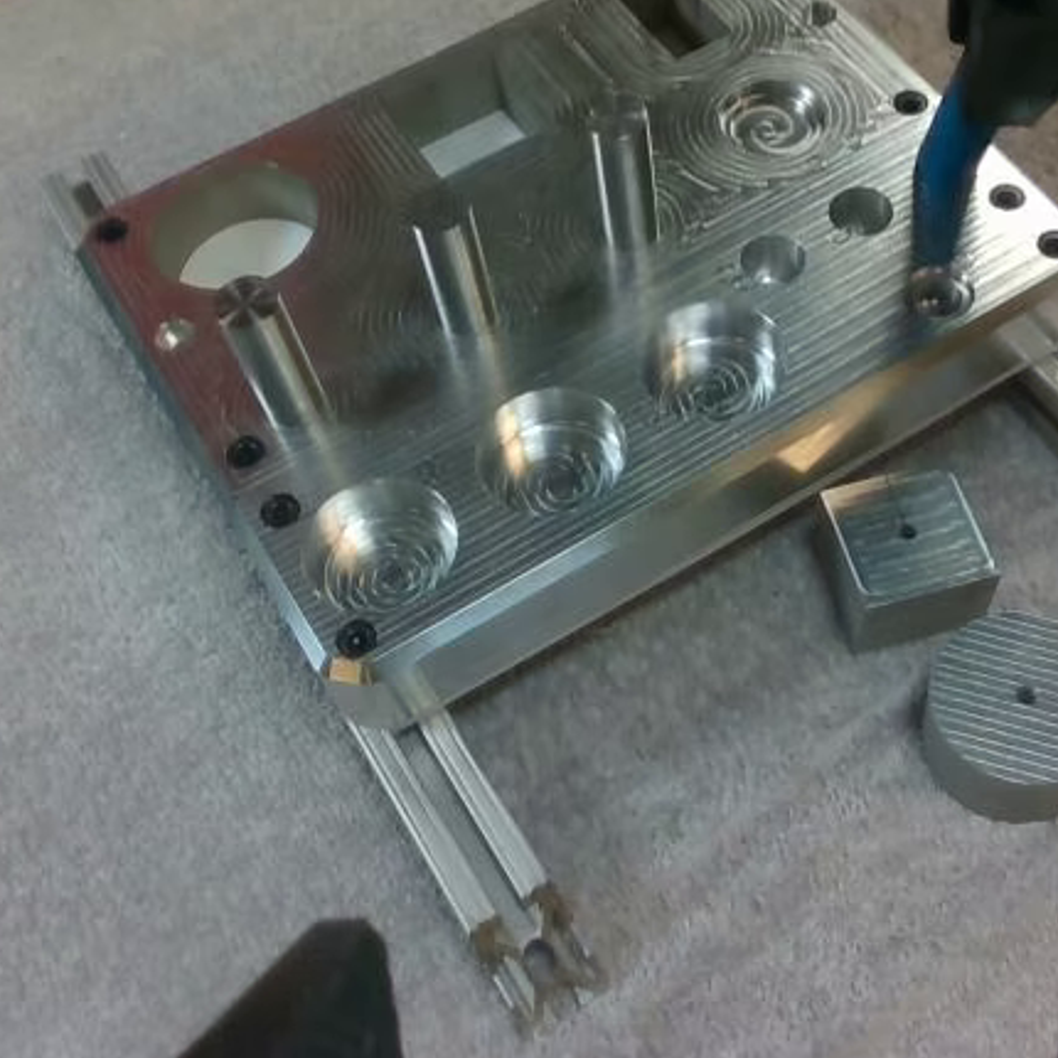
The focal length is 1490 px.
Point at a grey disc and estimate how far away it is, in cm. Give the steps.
Position in the image: (1022, 712)
Endpoints: (994, 818), (1044, 619)
Size in the image = √((1044 - 994)² + (818 - 619)²) = 205 px
True size ≈ 5.4 cm
Depth = focal length × true size / size in the image = 1490 × 5.4 / 205 = 39.2 cm
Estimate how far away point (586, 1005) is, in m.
0.382
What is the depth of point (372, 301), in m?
0.427
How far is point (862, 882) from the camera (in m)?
0.395
